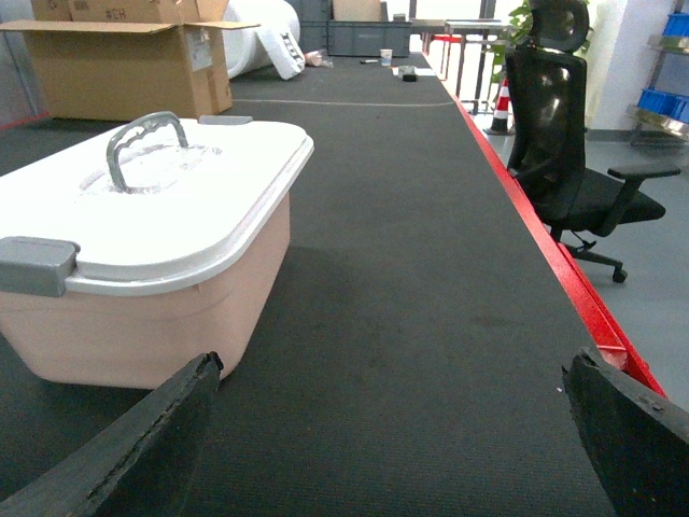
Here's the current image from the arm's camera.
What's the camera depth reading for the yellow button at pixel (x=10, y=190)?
can't see any yellow button

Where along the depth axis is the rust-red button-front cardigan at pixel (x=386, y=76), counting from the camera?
can't see any rust-red button-front cardigan

